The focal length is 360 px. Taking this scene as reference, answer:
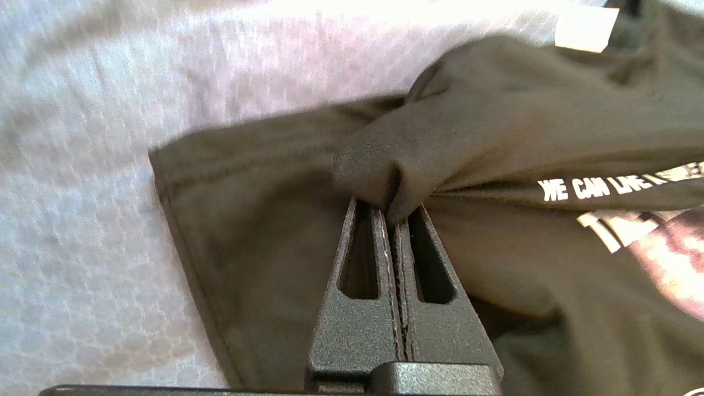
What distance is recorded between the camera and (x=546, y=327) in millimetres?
140

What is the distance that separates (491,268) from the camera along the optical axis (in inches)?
5.61

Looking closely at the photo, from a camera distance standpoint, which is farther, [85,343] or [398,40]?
[398,40]

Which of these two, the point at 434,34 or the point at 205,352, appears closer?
the point at 205,352

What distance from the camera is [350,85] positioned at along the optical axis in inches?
6.28

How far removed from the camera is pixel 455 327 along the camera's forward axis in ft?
0.25

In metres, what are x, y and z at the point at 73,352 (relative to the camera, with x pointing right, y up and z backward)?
(-0.090, -0.048, -0.114)

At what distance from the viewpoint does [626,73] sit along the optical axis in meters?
0.19

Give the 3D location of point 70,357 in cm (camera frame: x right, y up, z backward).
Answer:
(-9.1, -4.9, -11.4)

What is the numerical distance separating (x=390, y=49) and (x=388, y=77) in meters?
0.01

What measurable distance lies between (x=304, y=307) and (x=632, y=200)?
15.3cm

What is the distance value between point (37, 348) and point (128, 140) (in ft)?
0.24

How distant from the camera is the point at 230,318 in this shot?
12.9 cm

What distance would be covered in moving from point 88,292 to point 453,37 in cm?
18.7

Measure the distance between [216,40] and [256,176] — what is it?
0.202 feet

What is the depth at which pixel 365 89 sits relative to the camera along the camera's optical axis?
6.36 inches

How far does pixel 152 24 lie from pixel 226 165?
66 mm

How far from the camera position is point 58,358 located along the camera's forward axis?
0.11 m

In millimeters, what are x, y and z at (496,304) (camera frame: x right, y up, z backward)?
(56, -40, -140)

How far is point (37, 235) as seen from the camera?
0.391ft
